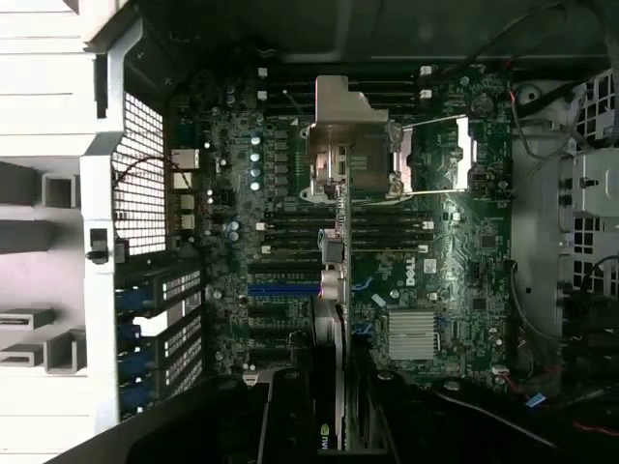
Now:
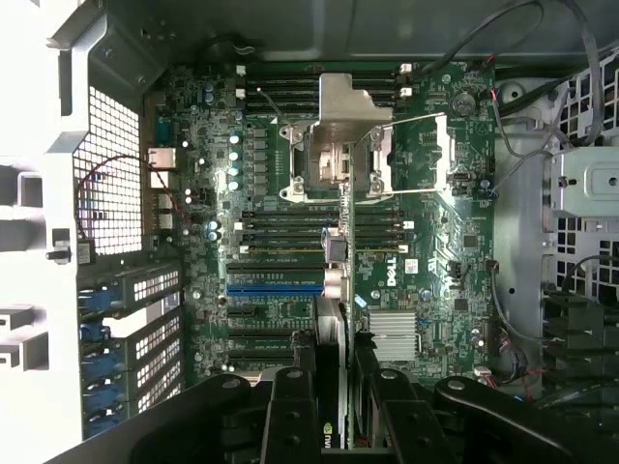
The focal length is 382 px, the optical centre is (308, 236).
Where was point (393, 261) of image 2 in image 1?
[412, 261]
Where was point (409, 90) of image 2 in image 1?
[429, 92]
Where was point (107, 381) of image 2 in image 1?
[138, 379]
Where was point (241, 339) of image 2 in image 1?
[262, 338]
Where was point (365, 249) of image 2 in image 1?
[384, 249]
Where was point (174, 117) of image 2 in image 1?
[195, 118]
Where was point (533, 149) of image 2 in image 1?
[550, 150]
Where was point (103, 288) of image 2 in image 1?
[134, 287]
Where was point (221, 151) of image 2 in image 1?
[242, 152]
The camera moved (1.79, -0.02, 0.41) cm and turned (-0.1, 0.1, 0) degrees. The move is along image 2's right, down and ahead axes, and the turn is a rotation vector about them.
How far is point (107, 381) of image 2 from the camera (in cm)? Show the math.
Match in image 1: (138, 379)
Lens distortion: small
With the camera's turn undone = (138, 379) rotated by (0.1, -0.1, 0) degrees = (137, 378)
Parallax in x = 137 - 107 = 30 px
Pixels from centre = 137 - 308 = -171 px
Depth = (focal length * move right - pixels from centre * move ahead) / parallax = (382 * 1.79 - (-171) * 0.41) / 30 = (683.78 - (-70.11)) / 30 = 753.89 / 30 = 25.1 cm
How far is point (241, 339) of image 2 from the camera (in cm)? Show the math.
Match in image 1: (262, 338)
Lens distortion: small
With the camera's turn undone = (262, 338) rotated by (0.1, -0.1, 0) degrees = (261, 337)
Parallax in x = 261 - 241 = 20 px
Pixels from centre = 261 - 308 = -47 px
Depth = (focal length * move right - pixels from centre * move ahead) / parallax = (382 * 1.79 - (-47) * 0.41) / 20 = (683.78 - (-19.27)) / 20 = 703.05 / 20 = 35.2 cm
